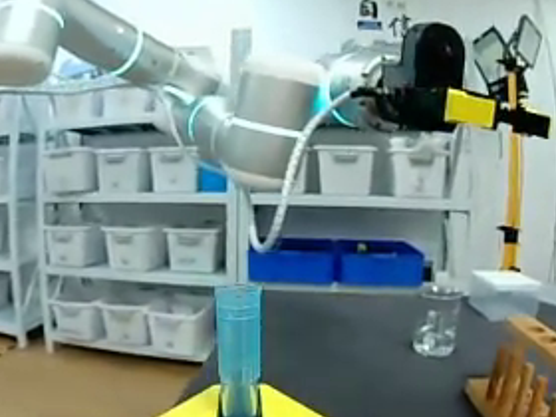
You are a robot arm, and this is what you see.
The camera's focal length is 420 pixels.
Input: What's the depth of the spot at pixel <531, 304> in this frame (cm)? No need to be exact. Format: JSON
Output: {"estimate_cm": 63}
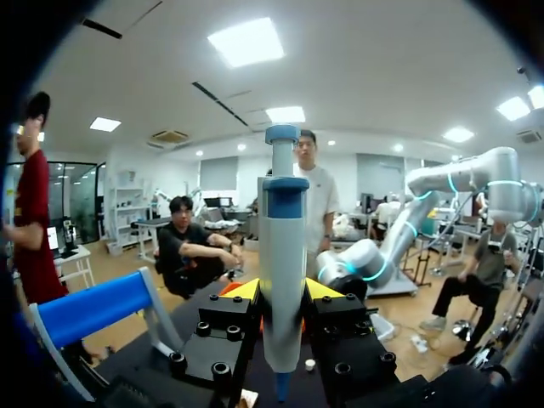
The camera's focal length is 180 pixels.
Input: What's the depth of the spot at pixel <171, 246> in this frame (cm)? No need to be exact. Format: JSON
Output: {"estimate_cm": 115}
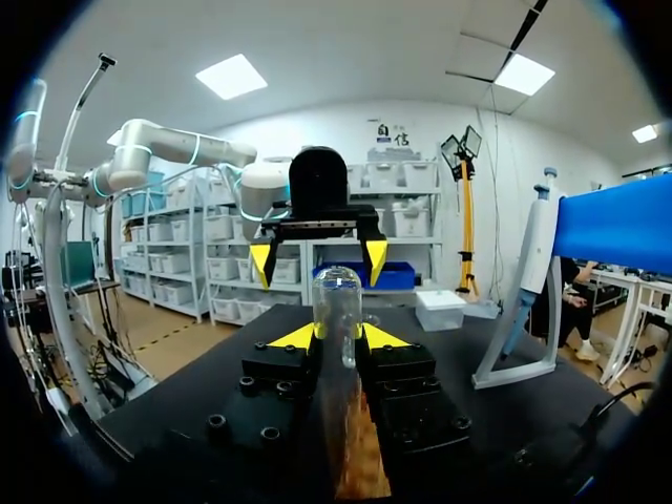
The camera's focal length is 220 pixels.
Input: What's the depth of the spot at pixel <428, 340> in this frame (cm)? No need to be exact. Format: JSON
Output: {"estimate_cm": 42}
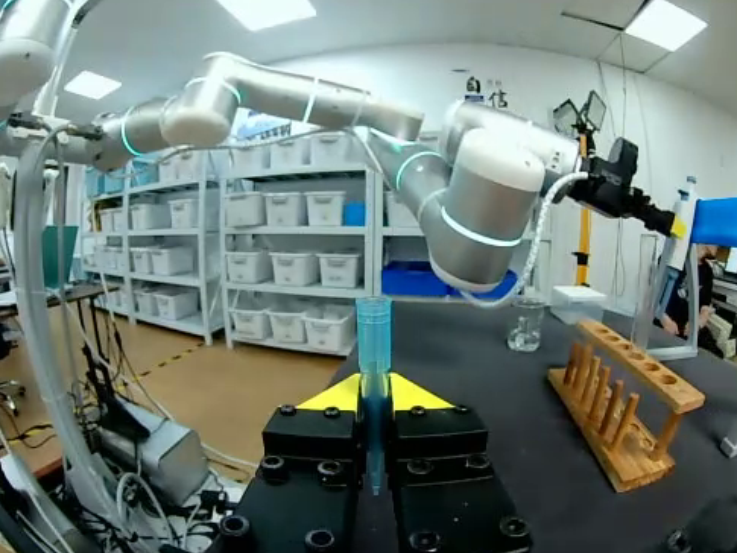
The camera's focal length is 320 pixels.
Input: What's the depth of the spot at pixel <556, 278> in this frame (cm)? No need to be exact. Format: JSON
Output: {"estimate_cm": 226}
